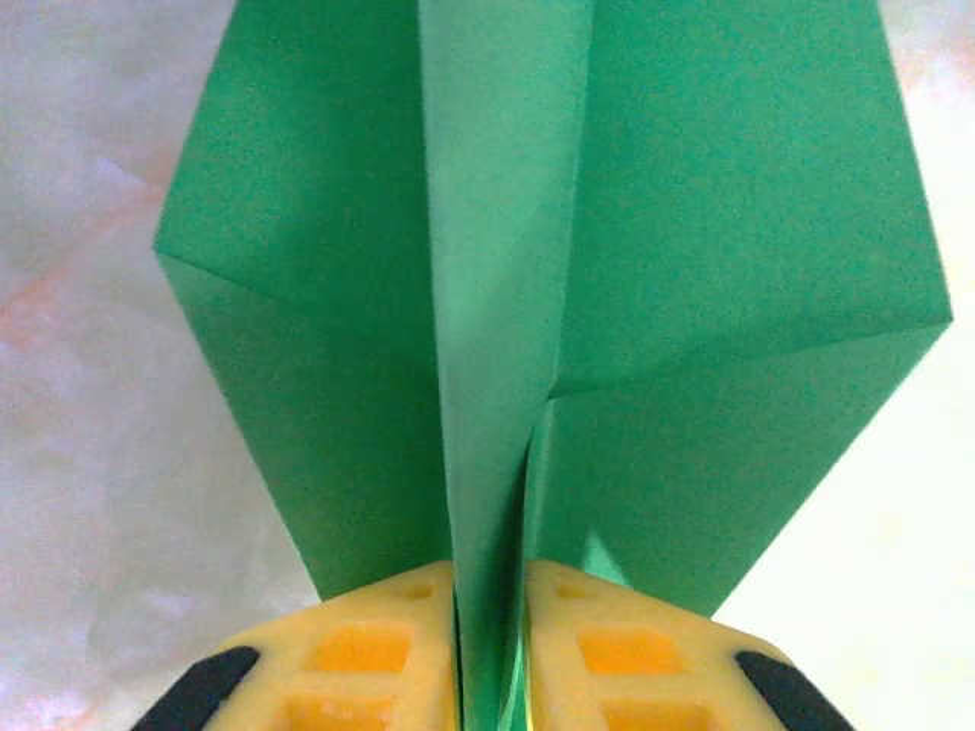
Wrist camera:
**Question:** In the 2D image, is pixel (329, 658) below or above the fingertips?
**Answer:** below

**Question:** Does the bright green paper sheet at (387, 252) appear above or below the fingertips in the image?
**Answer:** above

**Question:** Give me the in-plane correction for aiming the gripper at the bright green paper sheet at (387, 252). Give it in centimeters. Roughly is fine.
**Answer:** 1 left, 5 up

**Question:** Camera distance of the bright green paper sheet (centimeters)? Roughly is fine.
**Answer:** 8

